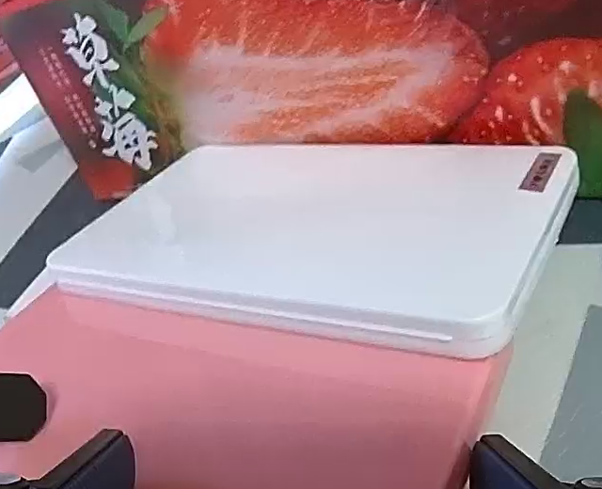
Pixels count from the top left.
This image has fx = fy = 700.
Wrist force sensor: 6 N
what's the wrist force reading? 6 N
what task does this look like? Probably handling or packing flat items
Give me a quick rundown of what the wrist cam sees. A flat white case with rounded corners and a small dark red label sits on a flat pink surface. Behind it is red packaging printed with large strawberries and white Chinese characters. Dark gripper fingertips show along the bottom edge.
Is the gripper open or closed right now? It's open, with the fingers spread wide apart.
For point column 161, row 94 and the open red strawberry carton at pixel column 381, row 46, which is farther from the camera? point column 161, row 94
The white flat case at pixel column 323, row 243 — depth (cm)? 19.8
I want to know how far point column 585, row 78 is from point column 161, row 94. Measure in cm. 18.5
